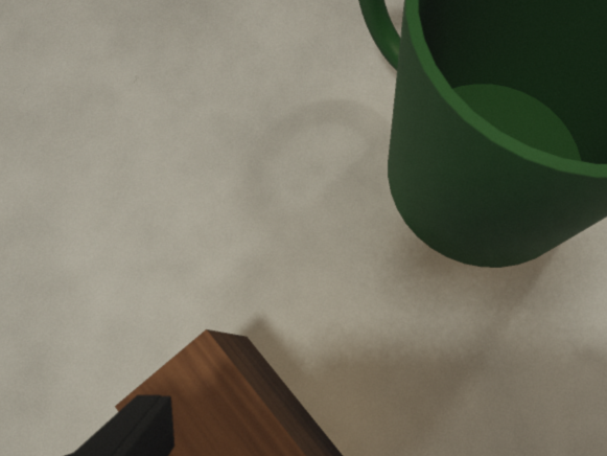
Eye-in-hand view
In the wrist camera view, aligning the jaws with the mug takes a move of 2.8 in right and 3.3 in up.
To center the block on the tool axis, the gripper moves 1.7 in left and 0.9 in down.
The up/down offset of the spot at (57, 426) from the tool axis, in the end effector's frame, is 1.8 in down.
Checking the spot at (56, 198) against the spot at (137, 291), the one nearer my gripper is the spot at (137, 291).
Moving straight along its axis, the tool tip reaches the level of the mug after 4.5 in.
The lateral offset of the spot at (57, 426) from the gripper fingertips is 5.0 in left.
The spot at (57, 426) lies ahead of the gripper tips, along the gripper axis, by 2.8 in.
